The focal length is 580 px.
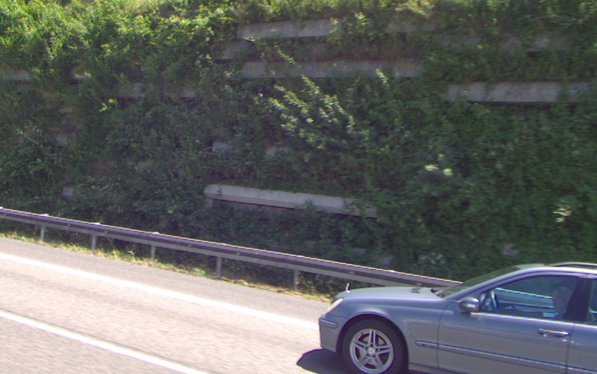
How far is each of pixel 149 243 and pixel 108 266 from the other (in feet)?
5.28

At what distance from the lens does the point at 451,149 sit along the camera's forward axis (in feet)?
49.5

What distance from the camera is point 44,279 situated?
9445 mm

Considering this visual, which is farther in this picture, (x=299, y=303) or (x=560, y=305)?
(x=299, y=303)

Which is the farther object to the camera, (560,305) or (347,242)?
(347,242)

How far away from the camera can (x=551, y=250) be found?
14074 millimetres

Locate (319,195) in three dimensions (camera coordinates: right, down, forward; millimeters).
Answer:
(512, 231, 16330)

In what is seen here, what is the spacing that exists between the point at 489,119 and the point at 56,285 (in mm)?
10884

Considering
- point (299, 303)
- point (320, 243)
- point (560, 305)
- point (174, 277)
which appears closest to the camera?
point (560, 305)

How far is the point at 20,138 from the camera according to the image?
2059 centimetres

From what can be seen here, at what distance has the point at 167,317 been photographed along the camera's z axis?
7.86 m

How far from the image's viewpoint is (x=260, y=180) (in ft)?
55.8

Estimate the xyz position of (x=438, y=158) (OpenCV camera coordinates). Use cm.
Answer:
(334, -65, 1516)

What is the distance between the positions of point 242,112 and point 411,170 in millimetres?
5278

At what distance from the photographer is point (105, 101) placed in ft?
64.4

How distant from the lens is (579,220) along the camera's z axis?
13833 mm

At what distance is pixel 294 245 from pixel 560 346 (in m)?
10.6

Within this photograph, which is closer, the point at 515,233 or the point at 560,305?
the point at 560,305

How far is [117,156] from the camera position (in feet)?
62.0

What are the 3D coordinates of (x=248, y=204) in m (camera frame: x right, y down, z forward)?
(-1.54, 0.52, 17.91)

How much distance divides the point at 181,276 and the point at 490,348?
8402mm

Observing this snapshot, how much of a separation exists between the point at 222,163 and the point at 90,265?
224 inches

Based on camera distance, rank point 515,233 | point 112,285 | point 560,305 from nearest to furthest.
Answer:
point 560,305 < point 112,285 < point 515,233
